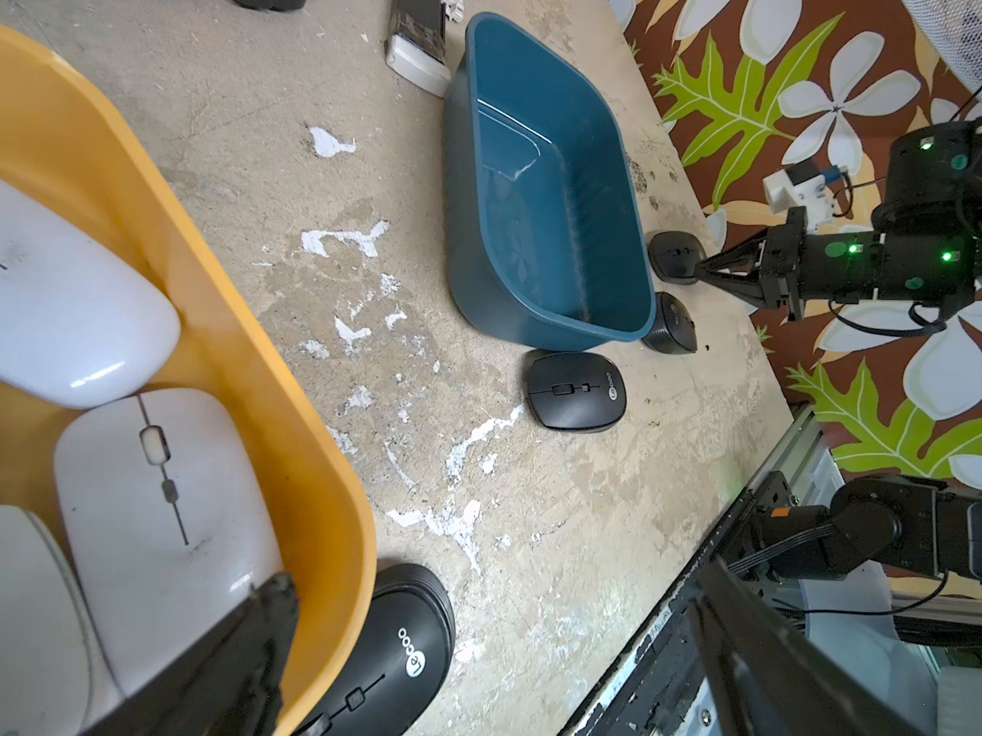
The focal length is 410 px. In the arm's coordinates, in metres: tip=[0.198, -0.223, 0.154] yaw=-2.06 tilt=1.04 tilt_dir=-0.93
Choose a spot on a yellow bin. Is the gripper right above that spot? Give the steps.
Yellow bin: pixel (65, 126)
Where the gripper would land: (383, 581)
Error right in the image ≈ -0.136 m
Error up in the image ≈ 0.149 m
Image right, in the arm's axes = (cos(yaw), sin(yaw)) = (cos(-2.06), sin(-2.06)) = (-0.470, -0.883)
Image up, in the arm's axes = (-sin(yaw), cos(yaw)) = (0.883, -0.470)
Move = error right * image right + error up * image up = -0.136 * (-0.470, -0.883) + 0.149 * (0.883, -0.470) = (0.195, 0.050) m
Goal = tip + move = (0.198, -0.223) + (0.195, 0.050) = (0.393, -0.173) m
Length of the move = sqrt(0.195^2 + 0.050^2) = 0.201 m
Lined up (within 0.02 m)? 0.201 >= 0.02, so no
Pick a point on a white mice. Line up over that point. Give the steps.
White mice: pixel (172, 538)
Where the gripper would land: (383, 581)
Error right in the image ≈ -0.067 m
Error up in the image ≈ 0.014 m
Image right, in the arm's axes = (cos(yaw), sin(yaw)) = (cos(-2.06), sin(-2.06)) = (-0.470, -0.883)
Image up, in the arm's axes = (-sin(yaw), cos(yaw)) = (0.883, -0.470)
Move = error right * image right + error up * image up = -0.067 * (-0.470, -0.883) + 0.014 * (0.883, -0.470) = (0.044, 0.053) m
Goal = tip + move = (0.198, -0.223) + (0.044, 0.053) = (0.242, -0.170) m
Length of the move = sqrt(0.044^2 + 0.053^2) = 0.069 m
Lined up already (within 0.02 m)? 0.069 >= 0.02, so no
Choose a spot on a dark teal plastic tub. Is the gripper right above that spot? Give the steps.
Dark teal plastic tub: pixel (548, 267)
Where the gripper would land: (383, 581)
Error right in the image ≈ 0.145 m
Error up in the image ≈ 0.229 m
Image right, in the arm's axes = (cos(yaw), sin(yaw)) = (cos(-2.06), sin(-2.06)) = (-0.470, -0.883)
Image up, in the arm's axes = (-sin(yaw), cos(yaw)) = (0.883, -0.470)
Move = error right * image right + error up * image up = 0.145 * (-0.470, -0.883) + 0.229 * (0.883, -0.470) = (0.134, -0.236) m
Goal = tip + move = (0.198, -0.223) + (0.134, -0.236) = (0.332, -0.459) m
Length of the move = sqrt(0.134^2 + (-0.236)^2) = 0.271 m
Lined up (within 0.02 m)? 0.271 >= 0.02, so no
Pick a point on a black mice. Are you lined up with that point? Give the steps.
Black mice: pixel (577, 397)
Where the gripper would land: (383, 581)
Error right in the image ≈ 0.148 m
Error up in the image ≈ 0.109 m
Image right, in the arm's axes = (cos(yaw), sin(yaw)) = (cos(-2.06), sin(-2.06)) = (-0.470, -0.883)
Image up, in the arm's axes = (-sin(yaw), cos(yaw)) = (0.883, -0.470)
Move = error right * image right + error up * image up = 0.148 * (-0.470, -0.883) + 0.109 * (0.883, -0.470) = (0.027, -0.182) m
Goal = tip + move = (0.198, -0.223) + (0.027, -0.182) = (0.225, -0.405) m
Length of the move = sqrt(0.027^2 + (-0.182)^2) = 0.184 m
Lined up (within 0.02 m)? 0.184 >= 0.02, so no
